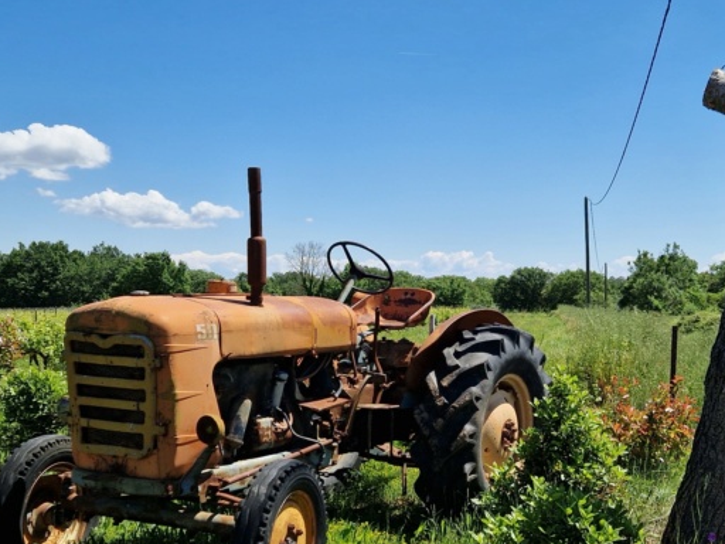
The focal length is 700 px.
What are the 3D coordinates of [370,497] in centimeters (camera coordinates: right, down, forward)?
(7, 180, 543)

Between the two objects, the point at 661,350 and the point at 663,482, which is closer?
the point at 663,482

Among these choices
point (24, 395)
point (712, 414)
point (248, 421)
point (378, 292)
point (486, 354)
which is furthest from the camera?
point (24, 395)

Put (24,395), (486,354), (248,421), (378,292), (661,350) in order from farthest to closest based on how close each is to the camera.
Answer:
1. (661,350)
2. (24,395)
3. (378,292)
4. (486,354)
5. (248,421)

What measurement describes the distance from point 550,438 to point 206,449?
191cm

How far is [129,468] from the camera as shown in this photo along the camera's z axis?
355 centimetres

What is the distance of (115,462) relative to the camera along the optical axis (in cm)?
360

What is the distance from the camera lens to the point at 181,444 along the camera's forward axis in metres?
3.49

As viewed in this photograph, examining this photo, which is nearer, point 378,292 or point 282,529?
point 282,529

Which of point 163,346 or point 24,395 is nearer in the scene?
point 163,346

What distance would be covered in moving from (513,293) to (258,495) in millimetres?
53548

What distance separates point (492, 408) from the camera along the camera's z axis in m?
4.91

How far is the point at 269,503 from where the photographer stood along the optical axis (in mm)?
3286

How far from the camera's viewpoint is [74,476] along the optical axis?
12.1ft

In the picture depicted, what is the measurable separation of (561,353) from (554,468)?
10.5 m

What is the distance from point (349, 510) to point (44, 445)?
2082 millimetres

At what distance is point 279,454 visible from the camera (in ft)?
13.4

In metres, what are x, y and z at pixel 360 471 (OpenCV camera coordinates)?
(-0.01, 1.74, 5.97)

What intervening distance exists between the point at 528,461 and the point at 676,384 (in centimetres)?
371

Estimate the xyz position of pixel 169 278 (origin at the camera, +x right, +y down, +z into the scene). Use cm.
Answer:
(-1297, 69, 5103)

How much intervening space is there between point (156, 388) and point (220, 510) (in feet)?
2.42

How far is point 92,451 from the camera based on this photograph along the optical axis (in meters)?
3.64

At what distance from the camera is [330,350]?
477cm
